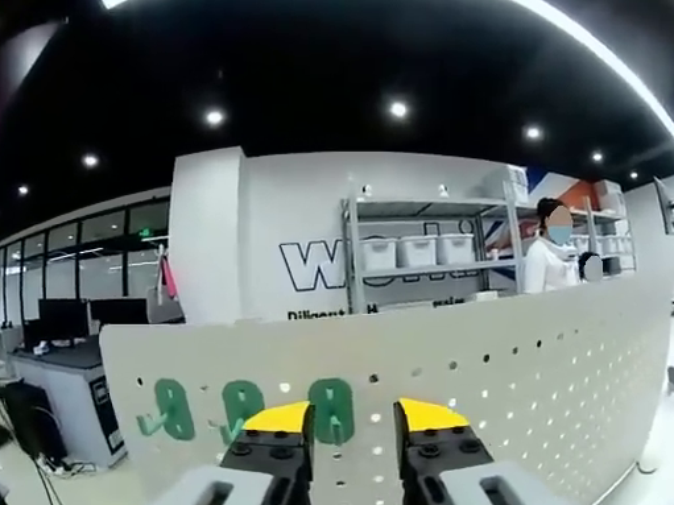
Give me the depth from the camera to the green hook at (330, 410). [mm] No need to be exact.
144 millimeters
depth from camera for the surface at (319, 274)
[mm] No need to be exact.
2577 millimeters
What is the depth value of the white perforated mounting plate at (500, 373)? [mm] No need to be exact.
153 millimeters
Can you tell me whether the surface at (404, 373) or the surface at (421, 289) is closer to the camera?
The surface at (404, 373)
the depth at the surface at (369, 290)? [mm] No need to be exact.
2589 millimeters
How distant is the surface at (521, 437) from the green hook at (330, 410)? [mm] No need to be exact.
159 millimeters
